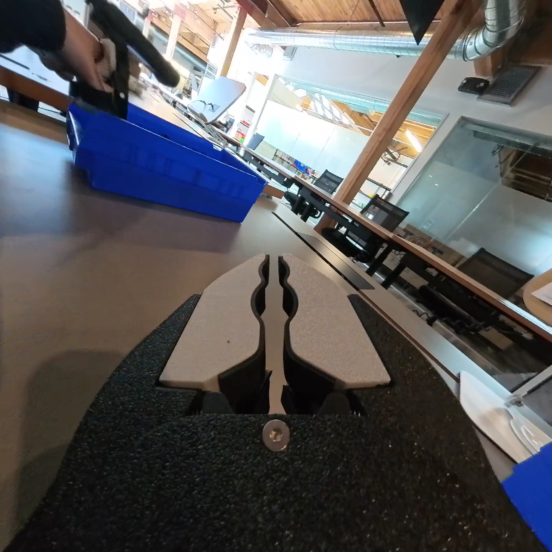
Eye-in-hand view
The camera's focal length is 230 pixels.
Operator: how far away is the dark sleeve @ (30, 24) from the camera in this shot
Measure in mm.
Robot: 252 millimetres
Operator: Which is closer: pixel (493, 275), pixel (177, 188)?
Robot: pixel (177, 188)
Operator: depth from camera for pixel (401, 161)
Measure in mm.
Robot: 4276 millimetres
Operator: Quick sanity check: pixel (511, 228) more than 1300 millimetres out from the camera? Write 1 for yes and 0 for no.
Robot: 1
